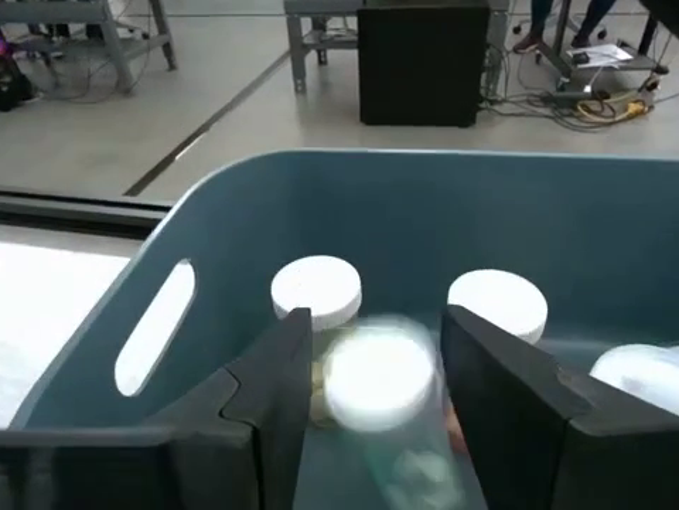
The camera sees pixel column 473, row 224 at a depth of eighteen centimetres.
The estimated depth of pixel column 524, row 74 from the camera is two hundred ninety centimetres.
For pixel column 118, row 138 versus pixel column 334, row 82, the deeper object is pixel column 334, row 82.
